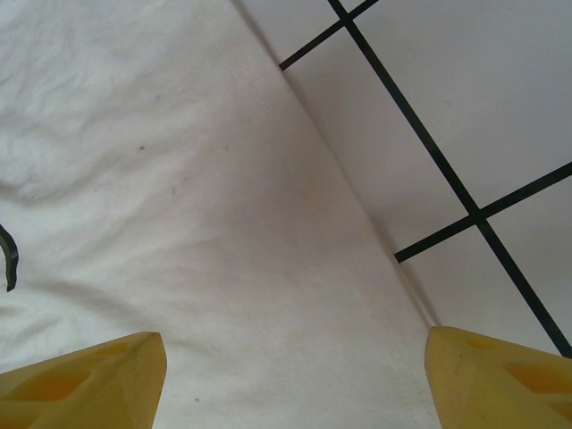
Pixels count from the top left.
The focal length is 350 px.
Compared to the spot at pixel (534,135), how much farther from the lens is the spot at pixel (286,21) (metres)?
~0.040 metres
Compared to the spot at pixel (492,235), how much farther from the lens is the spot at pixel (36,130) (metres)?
~0.095 metres
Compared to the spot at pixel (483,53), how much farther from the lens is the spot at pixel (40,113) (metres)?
~0.089 metres
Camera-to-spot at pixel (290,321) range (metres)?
~0.150 metres
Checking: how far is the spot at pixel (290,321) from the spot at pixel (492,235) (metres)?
~0.085 metres
